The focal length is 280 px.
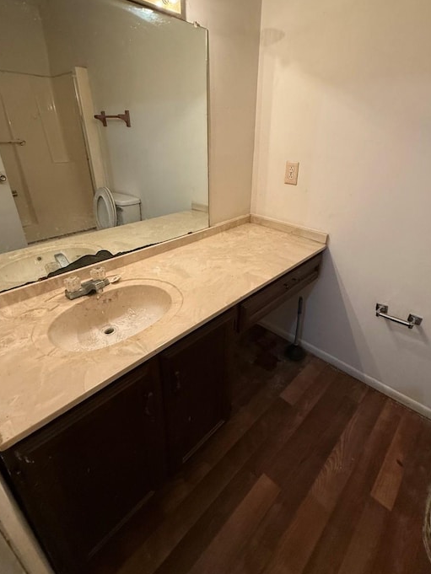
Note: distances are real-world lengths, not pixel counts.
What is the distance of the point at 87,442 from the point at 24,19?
4.03 ft

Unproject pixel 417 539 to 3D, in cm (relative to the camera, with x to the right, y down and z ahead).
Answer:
(75, 92, 109)

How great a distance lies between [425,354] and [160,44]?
1877mm

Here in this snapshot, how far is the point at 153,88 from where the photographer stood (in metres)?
1.22

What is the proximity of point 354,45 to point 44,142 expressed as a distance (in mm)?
1299

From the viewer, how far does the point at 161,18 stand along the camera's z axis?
1.10 m

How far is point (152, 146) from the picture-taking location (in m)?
1.30

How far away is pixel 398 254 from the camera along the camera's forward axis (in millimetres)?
1270

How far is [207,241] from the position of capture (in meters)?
1.55

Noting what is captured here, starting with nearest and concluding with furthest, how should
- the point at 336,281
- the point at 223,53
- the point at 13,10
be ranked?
the point at 13,10 < the point at 223,53 < the point at 336,281

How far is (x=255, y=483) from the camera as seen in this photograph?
4.13 ft

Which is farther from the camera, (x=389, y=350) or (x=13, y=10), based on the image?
(x=389, y=350)

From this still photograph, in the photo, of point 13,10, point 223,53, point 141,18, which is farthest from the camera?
point 223,53

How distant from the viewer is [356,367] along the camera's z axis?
168 cm

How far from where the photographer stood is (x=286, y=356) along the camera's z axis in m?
1.88

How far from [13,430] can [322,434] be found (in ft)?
4.28

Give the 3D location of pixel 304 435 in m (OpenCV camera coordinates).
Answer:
(0.44, 0.71, 1.42)

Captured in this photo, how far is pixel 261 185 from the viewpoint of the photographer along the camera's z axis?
1681 millimetres

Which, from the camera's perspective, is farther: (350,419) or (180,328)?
(350,419)

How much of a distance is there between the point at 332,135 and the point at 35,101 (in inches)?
48.0

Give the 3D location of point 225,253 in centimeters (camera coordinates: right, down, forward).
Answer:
(5, -18, 140)

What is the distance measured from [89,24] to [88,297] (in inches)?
38.3

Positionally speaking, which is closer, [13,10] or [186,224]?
[13,10]
